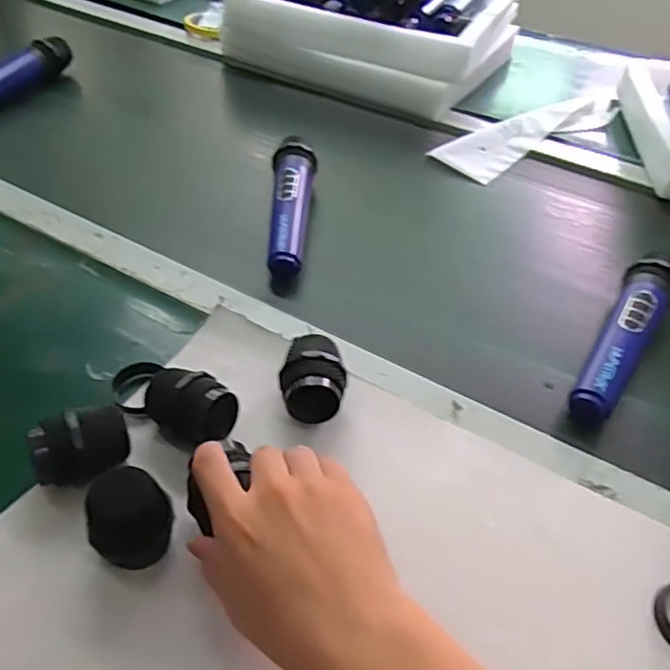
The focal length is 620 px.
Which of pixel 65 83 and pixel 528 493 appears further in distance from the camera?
pixel 65 83

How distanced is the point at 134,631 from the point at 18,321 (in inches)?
11.61

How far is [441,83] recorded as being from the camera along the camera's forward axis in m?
0.77

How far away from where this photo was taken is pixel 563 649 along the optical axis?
358mm

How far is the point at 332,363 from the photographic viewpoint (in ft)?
1.45

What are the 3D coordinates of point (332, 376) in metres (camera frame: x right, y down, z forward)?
(-0.002, 0.029, 0.435)

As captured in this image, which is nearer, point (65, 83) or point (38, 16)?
point (65, 83)

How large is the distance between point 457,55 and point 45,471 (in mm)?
662

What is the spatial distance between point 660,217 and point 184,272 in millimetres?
531

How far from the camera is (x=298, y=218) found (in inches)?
23.73

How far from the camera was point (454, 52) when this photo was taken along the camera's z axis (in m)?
0.76

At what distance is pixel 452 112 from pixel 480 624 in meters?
0.65

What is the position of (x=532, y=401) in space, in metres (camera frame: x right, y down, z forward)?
(0.197, 0.066, 0.617)

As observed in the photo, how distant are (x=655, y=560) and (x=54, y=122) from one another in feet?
2.85

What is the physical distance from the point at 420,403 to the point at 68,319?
30.3 centimetres

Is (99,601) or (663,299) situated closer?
(99,601)

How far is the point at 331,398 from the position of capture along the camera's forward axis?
1.415 ft

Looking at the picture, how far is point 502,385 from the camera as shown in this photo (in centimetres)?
62.6

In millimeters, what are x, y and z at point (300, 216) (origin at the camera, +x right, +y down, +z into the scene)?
(-34, -116, 605)

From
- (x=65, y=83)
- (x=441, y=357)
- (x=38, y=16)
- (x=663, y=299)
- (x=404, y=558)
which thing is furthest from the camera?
(x=38, y=16)

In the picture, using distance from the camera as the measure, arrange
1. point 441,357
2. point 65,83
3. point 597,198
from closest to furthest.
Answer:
point 441,357 → point 597,198 → point 65,83

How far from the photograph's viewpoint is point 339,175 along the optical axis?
709 millimetres

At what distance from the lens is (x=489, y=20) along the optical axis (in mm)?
823
